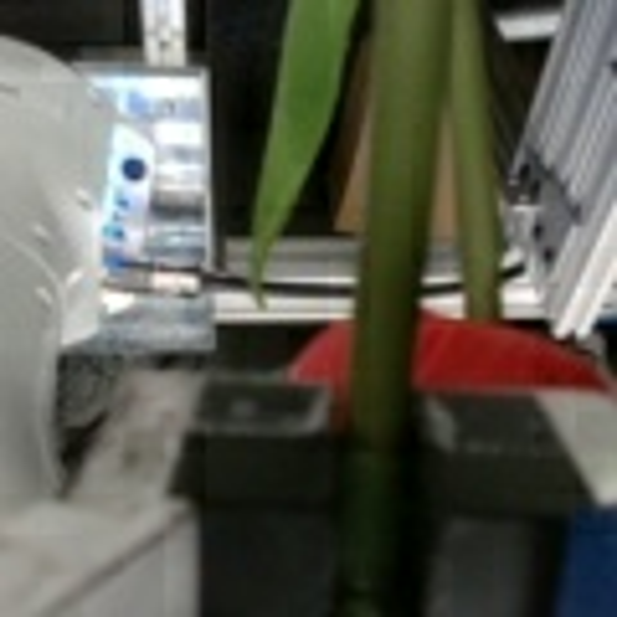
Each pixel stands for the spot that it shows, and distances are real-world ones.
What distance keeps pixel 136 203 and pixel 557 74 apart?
30.1 cm

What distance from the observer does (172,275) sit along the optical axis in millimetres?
510

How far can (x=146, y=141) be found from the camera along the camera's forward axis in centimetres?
48.8

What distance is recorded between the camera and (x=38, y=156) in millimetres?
406

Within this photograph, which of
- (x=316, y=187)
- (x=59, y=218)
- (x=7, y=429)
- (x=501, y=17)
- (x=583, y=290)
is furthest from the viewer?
(x=316, y=187)

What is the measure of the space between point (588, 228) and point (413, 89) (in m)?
0.472

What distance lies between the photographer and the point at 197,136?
1.625ft

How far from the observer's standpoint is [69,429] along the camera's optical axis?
65.52 inches

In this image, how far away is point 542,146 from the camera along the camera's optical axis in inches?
22.33

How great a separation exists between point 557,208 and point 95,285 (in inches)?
12.21

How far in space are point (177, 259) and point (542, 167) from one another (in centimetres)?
26.6

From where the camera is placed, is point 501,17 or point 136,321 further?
point 501,17

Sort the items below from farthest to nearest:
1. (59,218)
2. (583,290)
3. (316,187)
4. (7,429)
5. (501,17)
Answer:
(316,187), (501,17), (583,290), (59,218), (7,429)

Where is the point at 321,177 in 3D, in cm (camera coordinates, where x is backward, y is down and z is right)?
(-147.3, -29.5, -2.3)

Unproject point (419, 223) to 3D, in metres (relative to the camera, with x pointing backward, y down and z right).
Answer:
(-0.065, -0.009, 0.007)

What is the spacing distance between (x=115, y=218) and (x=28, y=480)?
0.225 metres

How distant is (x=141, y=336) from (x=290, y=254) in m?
0.136

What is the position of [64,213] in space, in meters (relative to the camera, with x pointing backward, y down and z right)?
(-0.409, -0.062, -0.140)

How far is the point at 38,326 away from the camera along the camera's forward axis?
35.7 cm

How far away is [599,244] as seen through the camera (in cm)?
49.0

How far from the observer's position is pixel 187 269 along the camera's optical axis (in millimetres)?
511

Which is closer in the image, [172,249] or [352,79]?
[172,249]

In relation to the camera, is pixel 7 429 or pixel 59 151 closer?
pixel 7 429
